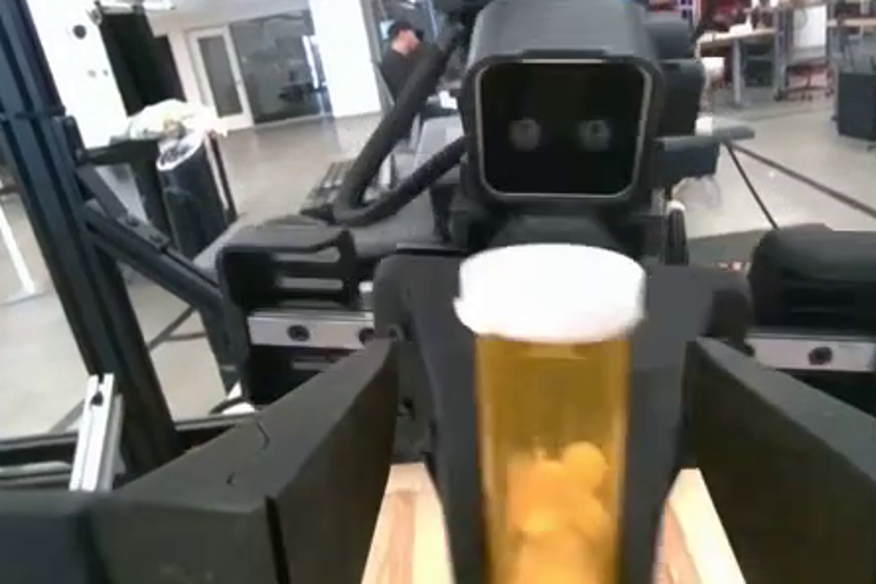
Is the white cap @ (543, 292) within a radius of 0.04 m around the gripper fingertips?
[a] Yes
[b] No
a
